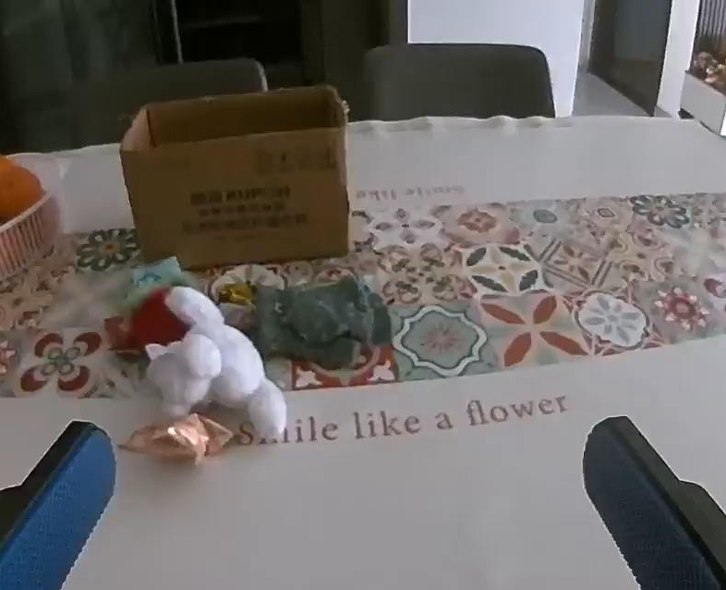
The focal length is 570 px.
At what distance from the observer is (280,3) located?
174.3cm

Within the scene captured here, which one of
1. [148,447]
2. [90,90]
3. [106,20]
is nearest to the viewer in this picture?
[148,447]

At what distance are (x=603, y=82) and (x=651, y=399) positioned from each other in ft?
12.247

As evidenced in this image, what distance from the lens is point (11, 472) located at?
1.307 ft

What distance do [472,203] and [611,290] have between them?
0.739 ft

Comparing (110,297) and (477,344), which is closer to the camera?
(477,344)

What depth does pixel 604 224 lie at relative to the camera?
0.683 m

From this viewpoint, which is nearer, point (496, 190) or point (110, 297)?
point (110, 297)

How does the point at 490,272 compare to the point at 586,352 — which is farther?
the point at 490,272

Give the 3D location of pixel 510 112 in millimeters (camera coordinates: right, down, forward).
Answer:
(276, -335, 995)

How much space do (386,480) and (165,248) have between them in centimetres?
34.9

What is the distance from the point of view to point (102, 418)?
453 millimetres

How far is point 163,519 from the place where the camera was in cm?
37.9

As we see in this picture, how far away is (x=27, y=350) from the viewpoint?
51.5 centimetres

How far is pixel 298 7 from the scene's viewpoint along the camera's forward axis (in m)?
1.760

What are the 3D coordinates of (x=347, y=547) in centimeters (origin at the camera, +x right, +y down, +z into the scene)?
(-1.0, 17.5, 36.6)

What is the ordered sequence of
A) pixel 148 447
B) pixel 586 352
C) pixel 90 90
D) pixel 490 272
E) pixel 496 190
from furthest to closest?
pixel 90 90
pixel 496 190
pixel 490 272
pixel 586 352
pixel 148 447

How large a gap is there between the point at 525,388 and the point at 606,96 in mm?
3420

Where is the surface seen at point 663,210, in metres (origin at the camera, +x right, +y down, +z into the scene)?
(0.420, -0.112, 0.710)

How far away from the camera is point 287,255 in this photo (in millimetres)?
621

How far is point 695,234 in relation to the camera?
2.184ft

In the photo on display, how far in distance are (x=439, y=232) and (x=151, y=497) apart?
439 millimetres

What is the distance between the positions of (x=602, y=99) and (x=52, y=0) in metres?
3.127
